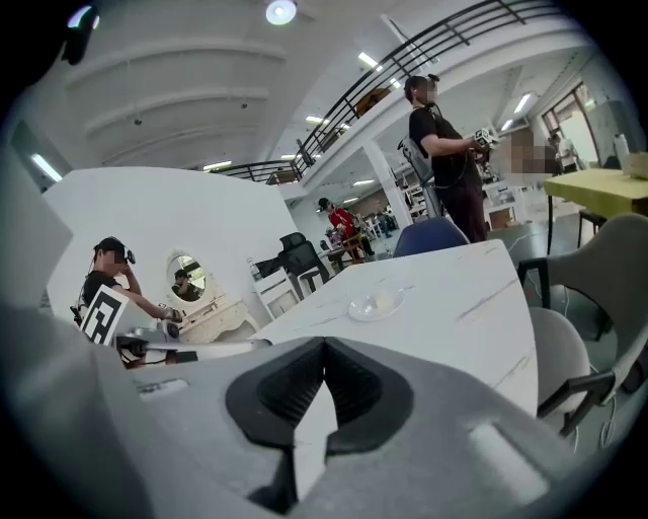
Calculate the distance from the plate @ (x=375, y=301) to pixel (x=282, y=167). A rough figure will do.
approx. 4.8 meters
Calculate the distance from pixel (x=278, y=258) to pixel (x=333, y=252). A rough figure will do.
approx. 0.6 meters
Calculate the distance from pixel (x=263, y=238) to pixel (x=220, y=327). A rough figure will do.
approx. 1.2 meters
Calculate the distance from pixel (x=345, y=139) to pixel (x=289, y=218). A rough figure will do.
approx. 2.1 meters
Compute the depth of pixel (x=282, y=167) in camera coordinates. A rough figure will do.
approx. 4.0 meters
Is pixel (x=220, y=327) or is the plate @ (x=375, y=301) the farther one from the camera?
pixel (x=220, y=327)
